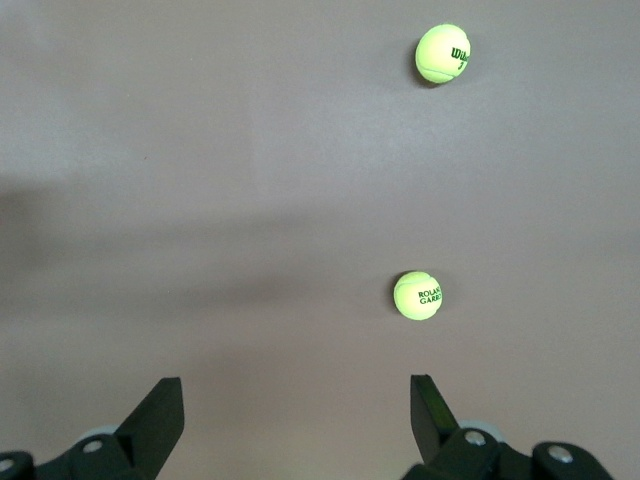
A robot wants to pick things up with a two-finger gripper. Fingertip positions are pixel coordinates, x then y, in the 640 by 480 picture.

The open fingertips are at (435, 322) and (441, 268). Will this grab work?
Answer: No

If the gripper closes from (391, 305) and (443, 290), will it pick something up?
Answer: Yes

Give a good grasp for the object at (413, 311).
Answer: [[390, 311], [442, 277]]

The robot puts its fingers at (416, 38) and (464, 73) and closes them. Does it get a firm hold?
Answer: Yes

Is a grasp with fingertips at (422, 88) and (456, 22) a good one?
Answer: Yes

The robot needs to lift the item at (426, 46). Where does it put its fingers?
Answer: [[417, 30], [462, 81]]

